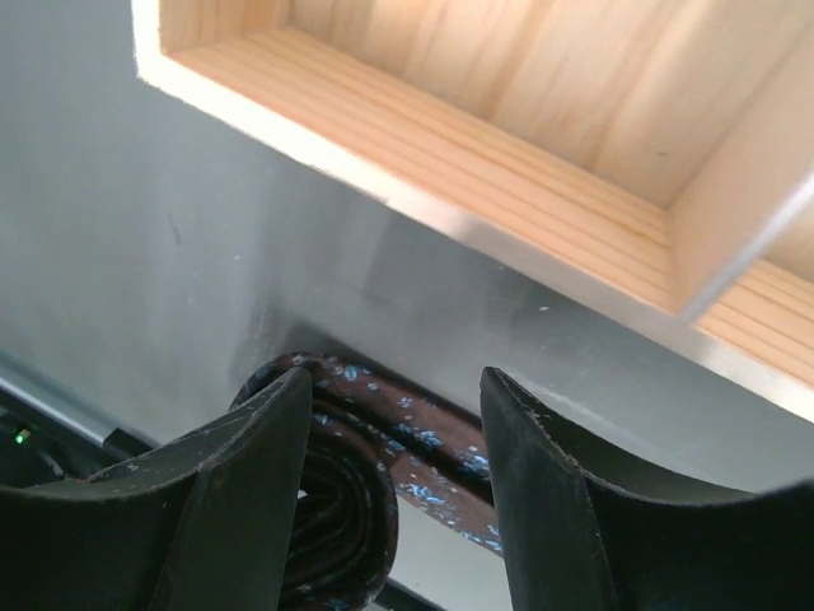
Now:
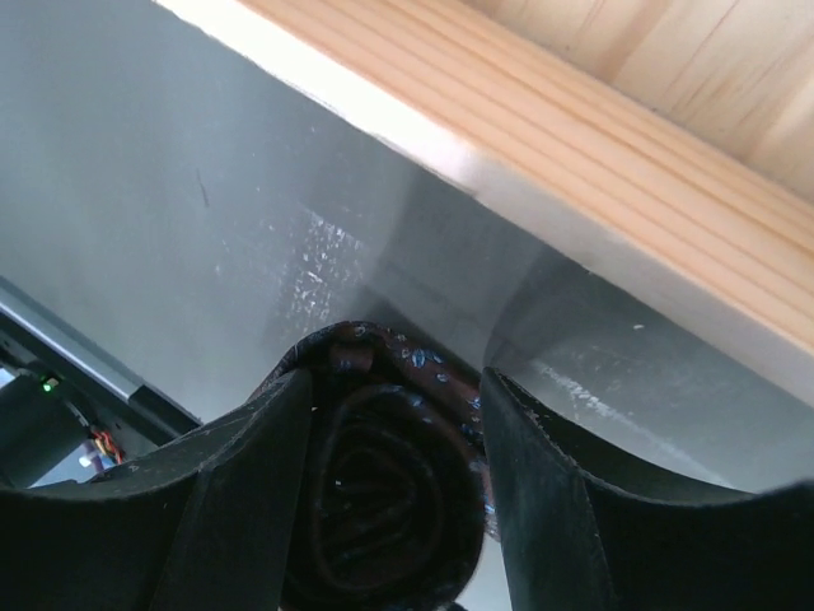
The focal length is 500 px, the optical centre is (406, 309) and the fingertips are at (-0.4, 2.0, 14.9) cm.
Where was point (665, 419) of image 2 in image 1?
[578, 386]
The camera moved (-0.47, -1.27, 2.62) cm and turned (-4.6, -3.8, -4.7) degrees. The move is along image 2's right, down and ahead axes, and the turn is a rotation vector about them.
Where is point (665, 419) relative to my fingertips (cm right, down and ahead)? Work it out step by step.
Match in image 1: (578, 386)
Lens distortion: small
Corrected for the turn = (578, 386) rotated by (4.6, 3.8, 4.7) degrees = (609, 362)
Disparity in y = 362 − 419 = -57 px
Pixels from centre = 362 − 309 = 53 px
Depth = (focal length × move down − pixels from centre × move ahead) / disparity = (500 × (-1.27) − 53 × 2.62) / (-57) = (-635 − 138.86) / (-57) = -773.86 / (-57) = 13.6 cm
Right of the camera = (x − centre x) × depth / focal length = (665 − 406) × 13.6 / 500 = 7.0 cm
Down from the camera = (y − centre y) × depth / focal length = (419 − 309) × 13.6 / 500 = 3.0 cm
Offset = (right, down, depth) − fingertips = (7.0, 3.0, 13.6) − (-0.4, 2.0, 14.9) = (7.4, 1.0, -1.3) cm
If I closed now, would that point be between the fingertips? no
